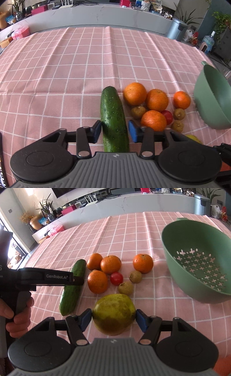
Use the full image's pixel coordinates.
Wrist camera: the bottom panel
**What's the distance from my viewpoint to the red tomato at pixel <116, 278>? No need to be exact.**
8 in.

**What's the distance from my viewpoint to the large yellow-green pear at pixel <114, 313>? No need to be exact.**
5 in.

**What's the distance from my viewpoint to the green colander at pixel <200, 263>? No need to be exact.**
8 in.

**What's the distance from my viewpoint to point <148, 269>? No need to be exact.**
8 in.

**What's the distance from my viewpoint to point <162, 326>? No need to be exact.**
3 in.

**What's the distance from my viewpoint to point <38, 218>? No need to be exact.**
60 in.

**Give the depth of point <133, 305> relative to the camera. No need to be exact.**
5 in.

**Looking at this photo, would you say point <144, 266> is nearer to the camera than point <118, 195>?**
Yes.

